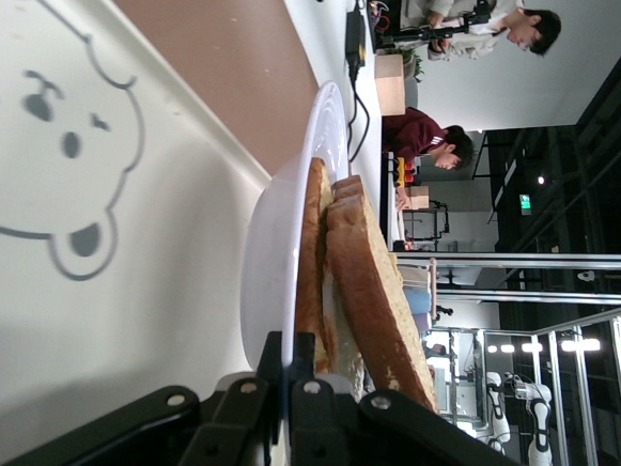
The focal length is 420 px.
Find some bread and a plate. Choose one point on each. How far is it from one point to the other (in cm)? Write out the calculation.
Bread: at (378, 315), depth ≈ 15.6 cm
Plate: at (274, 233), depth ≈ 15.9 cm
Difference across the image ≈ 5.0 cm
Depth difference = 15.9 - 15.6 = 0.3 cm
Distance = √(difference across the image² + depth difference²) = √(5.0² + 0.3²) = 5.0 cm
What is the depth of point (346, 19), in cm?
88.8
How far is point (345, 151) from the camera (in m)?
0.29
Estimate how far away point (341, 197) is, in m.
0.22
